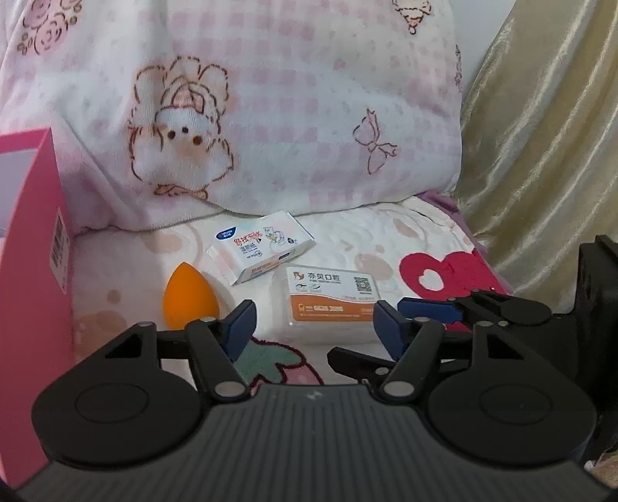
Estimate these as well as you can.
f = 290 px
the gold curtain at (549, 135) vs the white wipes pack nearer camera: the white wipes pack
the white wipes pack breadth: 5 cm
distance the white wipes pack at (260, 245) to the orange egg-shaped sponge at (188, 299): 9 cm
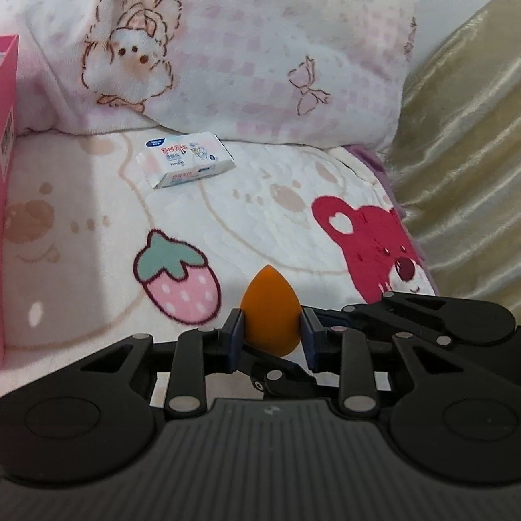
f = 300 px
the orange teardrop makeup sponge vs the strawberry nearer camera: the orange teardrop makeup sponge
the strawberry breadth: 8 cm
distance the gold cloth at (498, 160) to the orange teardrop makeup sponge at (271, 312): 74 cm
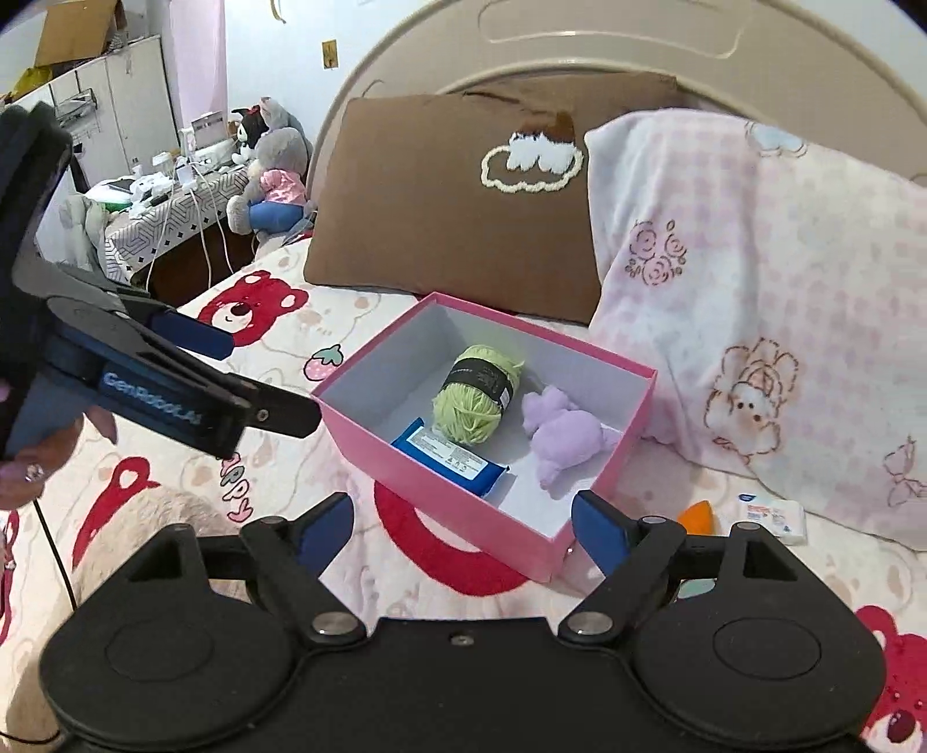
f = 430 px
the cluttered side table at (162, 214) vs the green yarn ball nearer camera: the green yarn ball
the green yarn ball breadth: 7 cm
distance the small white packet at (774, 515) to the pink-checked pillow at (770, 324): 19 cm
